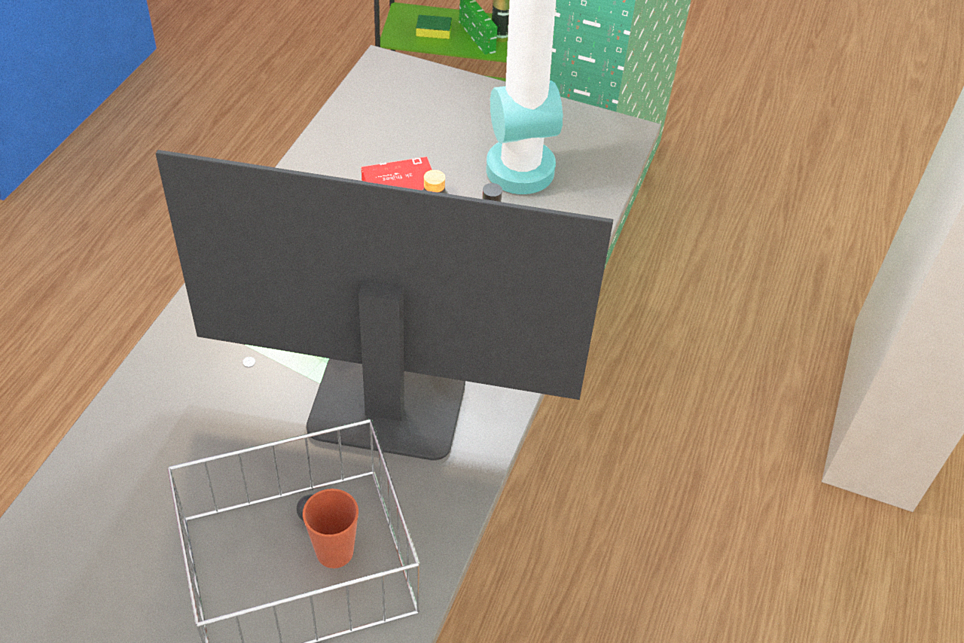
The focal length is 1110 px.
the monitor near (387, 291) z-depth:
4.8 ft
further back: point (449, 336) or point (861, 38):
point (861, 38)
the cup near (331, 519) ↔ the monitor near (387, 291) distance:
1.1 ft
